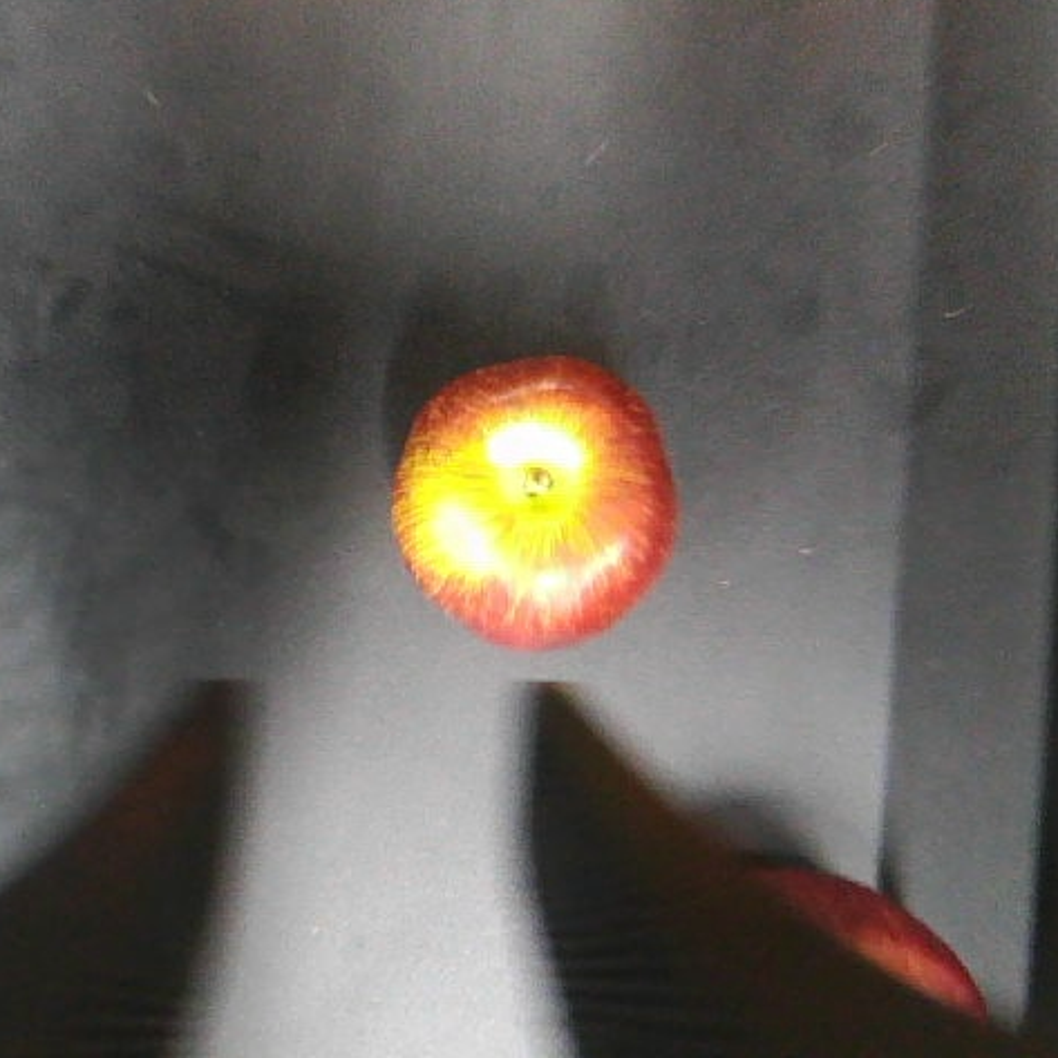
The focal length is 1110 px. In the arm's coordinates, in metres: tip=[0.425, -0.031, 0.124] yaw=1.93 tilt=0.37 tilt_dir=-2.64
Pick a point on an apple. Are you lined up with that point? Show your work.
Apple: at (533, 497)
Spot straight below the gripper: (404, 583)
Offset right in the image ≈ 0.031 m
Offset up in the image ≈ 0.028 m
Image right, in the arm's axes = (cos(yaw), sin(yaw)) = (cos(1.93), sin(1.93)) = (-0.352, 0.936)
Image up, in the arm's axes = (-sin(yaw), cos(yaw)) = (-0.936, -0.352)
Move = offset right · image right + offset up · image up = 0.031 · (-0.352, 0.936) + 0.028 · (-0.936, -0.352) = (-0.037, 0.019) m
Goal = tip + move = (0.425, -0.031) + (-0.037, 0.019) = (0.388, -0.012) m
Distance to move = √((-0.037)² + 0.019²) = 0.042 m
Lined up (within 0.02 m)? 0.042 ≥ 0.02, so no
